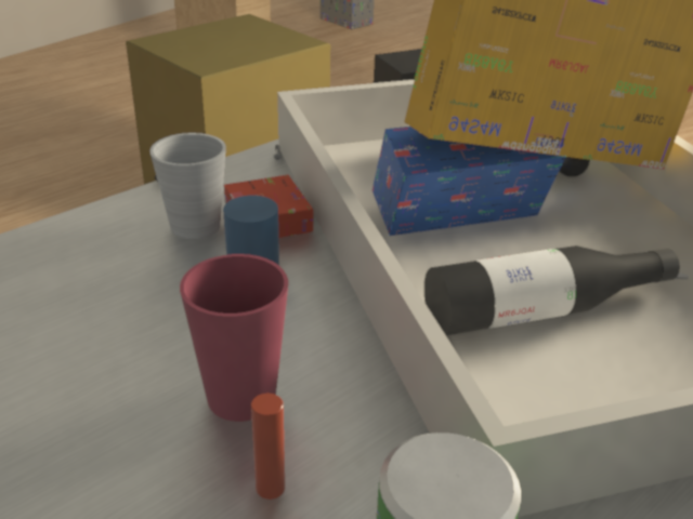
Quick one: the cup @ (x=236, y=338) or the cylinder @ (x=252, y=227), which is farther out from the camera?
the cylinder
Point (x=572, y=355) — depth?
about 66.6 centimetres
Does point (x=483, y=21) fall at a range of less than 100 centimetres from the camera?
yes
So how far away from us is point (x=40, y=213) in this picture?
about 216.3 centimetres
Estimate how far the cup @ (x=236, y=338) lies from the cylinder @ (x=252, y=227) in the physical scene.
about 20.4 centimetres
Now find how far point (x=450, y=364) is from point (x=68, y=165).
about 211.7 centimetres
